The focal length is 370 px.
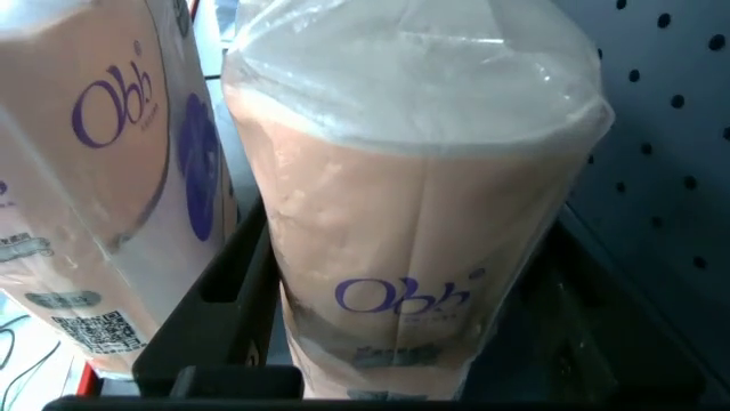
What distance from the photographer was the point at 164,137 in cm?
15.1

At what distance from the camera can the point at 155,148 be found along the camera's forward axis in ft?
0.473

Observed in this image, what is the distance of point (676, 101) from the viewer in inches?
6.49

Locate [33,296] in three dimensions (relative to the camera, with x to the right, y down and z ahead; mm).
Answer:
(-127, 35, 142)

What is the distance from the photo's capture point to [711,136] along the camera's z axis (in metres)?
0.154

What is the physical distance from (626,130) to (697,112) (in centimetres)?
3.4

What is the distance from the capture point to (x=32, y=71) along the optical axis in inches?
3.75

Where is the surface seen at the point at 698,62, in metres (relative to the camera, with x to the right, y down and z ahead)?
(0.138, -0.059, 0.154)

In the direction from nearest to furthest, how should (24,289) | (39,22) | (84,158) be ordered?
(39,22), (84,158), (24,289)

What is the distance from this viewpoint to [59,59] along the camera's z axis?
0.100m

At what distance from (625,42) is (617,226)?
95 mm

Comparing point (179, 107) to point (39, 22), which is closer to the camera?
point (39, 22)

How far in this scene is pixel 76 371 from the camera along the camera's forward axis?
0.205 metres

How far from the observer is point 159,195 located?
15.1 centimetres

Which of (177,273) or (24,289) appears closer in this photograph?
(24,289)

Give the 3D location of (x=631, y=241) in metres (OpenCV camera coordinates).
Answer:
(0.142, 0.020, 0.197)

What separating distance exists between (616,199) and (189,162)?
0.736 ft

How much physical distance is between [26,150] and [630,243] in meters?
0.256

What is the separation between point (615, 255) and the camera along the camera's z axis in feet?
0.687

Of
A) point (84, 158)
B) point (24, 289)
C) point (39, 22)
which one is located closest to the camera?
point (39, 22)

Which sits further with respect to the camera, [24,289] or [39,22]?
[24,289]

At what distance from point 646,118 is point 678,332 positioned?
0.345ft

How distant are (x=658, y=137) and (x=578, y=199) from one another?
0.063 m
